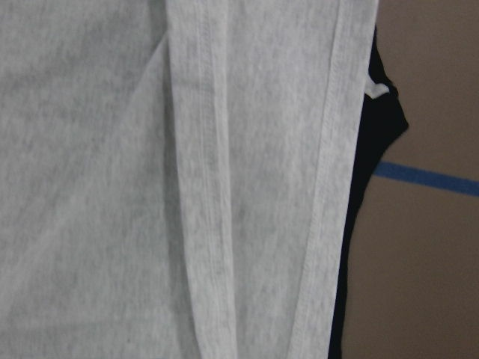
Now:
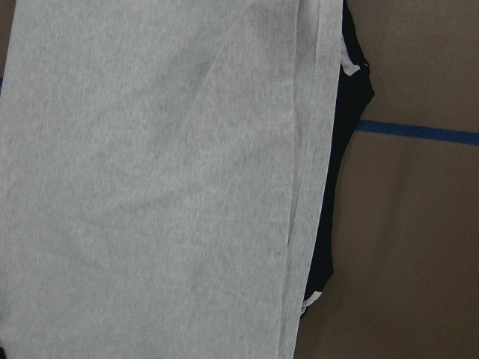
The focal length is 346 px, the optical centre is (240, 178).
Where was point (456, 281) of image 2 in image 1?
out of view
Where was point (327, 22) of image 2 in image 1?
[347, 14]
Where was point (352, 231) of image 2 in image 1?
[369, 321]
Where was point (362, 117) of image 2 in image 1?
[383, 158]
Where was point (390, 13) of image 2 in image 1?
[418, 21]
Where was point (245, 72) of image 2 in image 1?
[219, 69]
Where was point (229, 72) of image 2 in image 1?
[192, 67]
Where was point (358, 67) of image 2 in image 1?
[385, 88]
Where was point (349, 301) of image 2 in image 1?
out of view
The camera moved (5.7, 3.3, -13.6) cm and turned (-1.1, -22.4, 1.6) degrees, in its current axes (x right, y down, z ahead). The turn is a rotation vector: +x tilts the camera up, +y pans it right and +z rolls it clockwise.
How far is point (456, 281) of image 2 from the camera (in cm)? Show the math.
Same point in image 1: out of view, so can't triangulate
Estimated depth ≈ 28.2 cm
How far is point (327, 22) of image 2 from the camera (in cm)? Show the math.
Same point in image 1: (347, 14)
Lens distortion: small
Without the rotation = (347, 14) rotated by (1.1, 22.4, -1.6) degrees = (522, -40)
Shift in x = 522 - 327 = 195 px
Pixels from centre = 522 - 240 = 282 px
Depth = (focal length * move right - pixels from centre * move ahead) / shift = (346 * 5.7 - 282 * (-13.6)) / 195 = (1972.2 - (-3835.2)) / 195 = 5807.4 / 195 = 29.8 cm
